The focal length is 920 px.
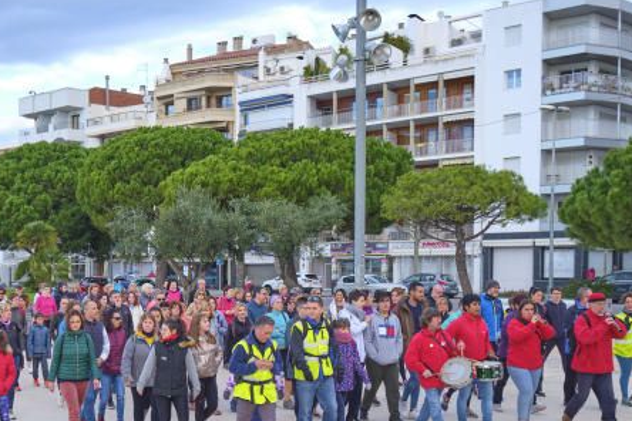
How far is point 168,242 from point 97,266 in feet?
125

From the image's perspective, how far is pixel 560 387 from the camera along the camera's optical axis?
633 inches

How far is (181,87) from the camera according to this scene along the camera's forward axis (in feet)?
238

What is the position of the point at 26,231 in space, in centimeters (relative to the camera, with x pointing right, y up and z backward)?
(-1577, -104, -4898)

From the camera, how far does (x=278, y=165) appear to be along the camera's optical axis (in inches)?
1670

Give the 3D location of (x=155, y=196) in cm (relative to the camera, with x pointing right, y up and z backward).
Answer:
(-877, 77, -5025)

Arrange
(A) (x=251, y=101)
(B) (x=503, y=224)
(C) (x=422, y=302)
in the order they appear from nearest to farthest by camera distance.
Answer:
1. (C) (x=422, y=302)
2. (B) (x=503, y=224)
3. (A) (x=251, y=101)

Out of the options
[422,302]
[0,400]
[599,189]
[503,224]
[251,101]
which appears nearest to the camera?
[0,400]

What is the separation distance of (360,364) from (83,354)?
11.2ft

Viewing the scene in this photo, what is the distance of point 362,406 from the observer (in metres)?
12.3

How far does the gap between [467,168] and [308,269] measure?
85.1 feet

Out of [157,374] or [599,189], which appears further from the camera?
[599,189]

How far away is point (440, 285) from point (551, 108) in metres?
40.2

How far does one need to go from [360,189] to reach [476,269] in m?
40.0

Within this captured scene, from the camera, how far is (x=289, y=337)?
9835 millimetres

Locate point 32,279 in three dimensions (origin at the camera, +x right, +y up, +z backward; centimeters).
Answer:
(-1207, -288, -3811)

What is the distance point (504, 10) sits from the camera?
56.2 meters

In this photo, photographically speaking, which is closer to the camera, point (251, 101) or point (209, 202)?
point (209, 202)

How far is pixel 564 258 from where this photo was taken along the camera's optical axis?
53.2m

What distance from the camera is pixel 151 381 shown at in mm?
10000

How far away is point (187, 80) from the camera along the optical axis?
239ft

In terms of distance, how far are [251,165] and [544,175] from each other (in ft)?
63.7
